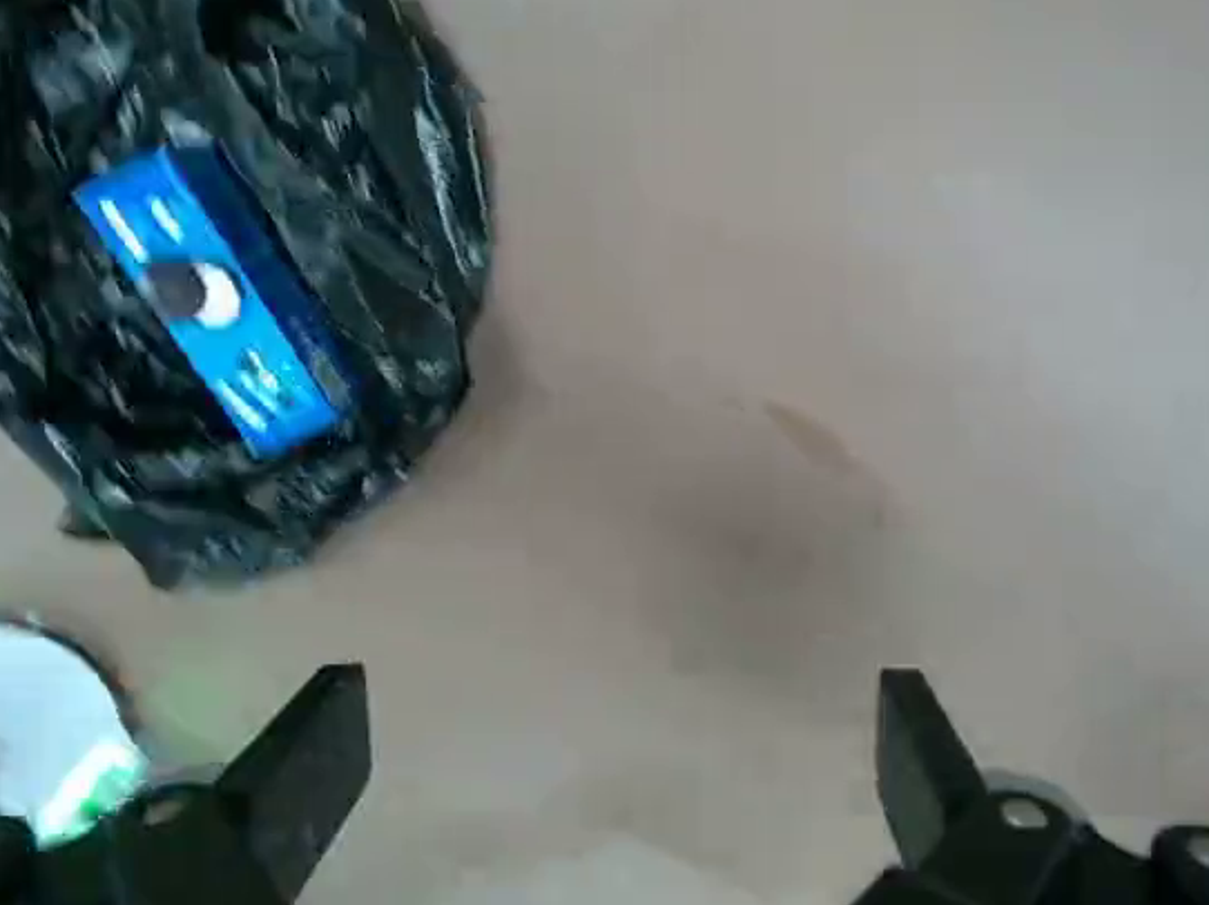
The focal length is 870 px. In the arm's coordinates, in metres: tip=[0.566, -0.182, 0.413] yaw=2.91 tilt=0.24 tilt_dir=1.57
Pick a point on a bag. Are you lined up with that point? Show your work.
Bag: at (391, 141)
Spot straight below the gripper: (632, 245)
Gap right in the picture ≈ -0.122 m
Gap up in the picture ≈ 0.071 m
Picture right, in the arm's axes = (cos(yaw), sin(yaw)) = (cos(2.91), sin(2.91)) = (-0.973, 0.230)
Picture up, in the arm's axes = (-sin(yaw), cos(yaw)) = (-0.230, -0.973)
Move = gap right × picture right + gap up × picture up = -0.122 × (-0.973, 0.230) + 0.071 × (-0.230, -0.973) = (0.102, -0.097) m
New position = tip + move = (0.566, -0.182) + (0.102, -0.097) = (0.668, -0.279) m
Length of the move = √(0.102² + (-0.097)²) = 0.141 m
Lined up (within 0.02 m)? 0.141 ≥ 0.02, so no
